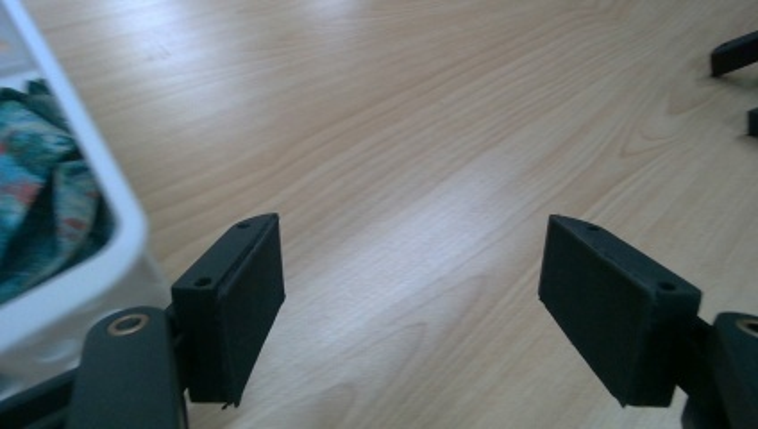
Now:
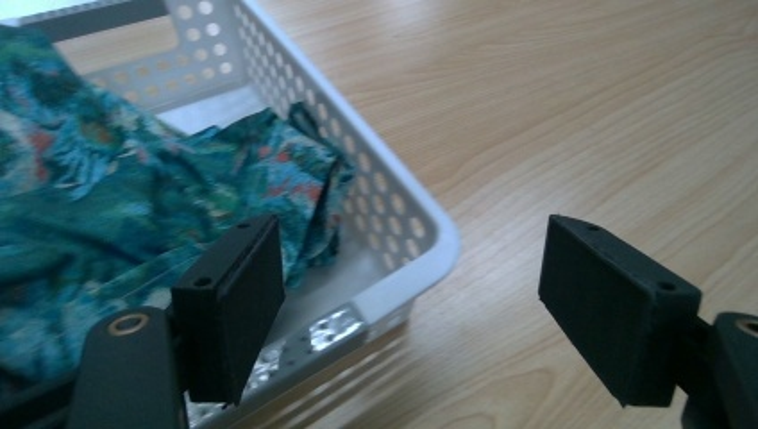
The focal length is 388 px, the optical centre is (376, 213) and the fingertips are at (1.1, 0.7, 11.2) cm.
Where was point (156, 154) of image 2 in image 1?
out of view
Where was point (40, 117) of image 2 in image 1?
out of view
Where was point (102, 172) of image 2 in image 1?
out of view
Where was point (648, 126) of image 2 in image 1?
[499, 98]
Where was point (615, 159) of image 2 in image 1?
[462, 134]
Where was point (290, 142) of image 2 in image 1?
[15, 129]
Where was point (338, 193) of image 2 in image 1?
[70, 191]
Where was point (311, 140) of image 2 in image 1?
[48, 124]
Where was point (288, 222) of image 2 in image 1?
out of view
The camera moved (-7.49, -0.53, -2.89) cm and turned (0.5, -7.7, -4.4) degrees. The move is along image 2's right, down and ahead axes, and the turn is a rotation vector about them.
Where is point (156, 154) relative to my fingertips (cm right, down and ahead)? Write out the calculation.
Match in image 1: out of view, so can't triangulate
Estimated depth ≈ 17.6 cm
Right of the camera = (x - centre x) × depth / focal length = (156 - 376) × 17.6 / 388 = -10.0 cm
Down from the camera = (y - centre y) × depth / focal length = (154 - 213) × 17.6 / 388 = -2.7 cm
Offset = (right, down, depth) - fingertips = (-10.0, -2.7, 17.6) - (1.1, 0.7, 11.2) = (-11.1, -3.4, 6.4) cm
If I closed now, would that point be between the fingertips? no
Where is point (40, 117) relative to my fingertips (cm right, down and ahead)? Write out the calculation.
Match in image 1: out of view, so can't triangulate
Estimated depth ≈ 16.6 cm
Right of the camera ≈ -14.6 cm
Down from the camera ≈ -4.2 cm
Offset = (right, down, depth) - fingertips = (-14.6, -4.2, 16.6) - (1.1, 0.7, 11.2) = (-15.7, -4.9, 5.4) cm
If I closed now, would that point be between the fingertips? no
